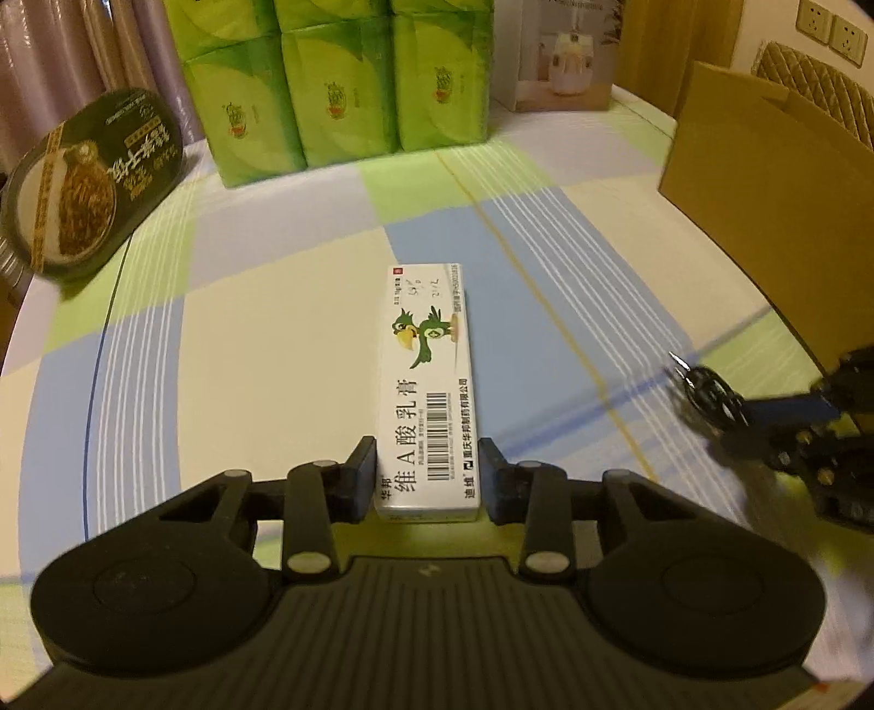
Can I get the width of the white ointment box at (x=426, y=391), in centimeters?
approx. 3.8 centimeters
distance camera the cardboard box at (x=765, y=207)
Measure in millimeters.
approx. 201 millimeters
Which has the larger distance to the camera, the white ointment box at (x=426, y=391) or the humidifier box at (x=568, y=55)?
the humidifier box
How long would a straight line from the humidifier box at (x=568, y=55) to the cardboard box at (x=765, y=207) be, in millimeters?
approx. 267 millimeters
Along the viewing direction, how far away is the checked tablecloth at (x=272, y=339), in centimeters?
approx. 21.6 centimeters
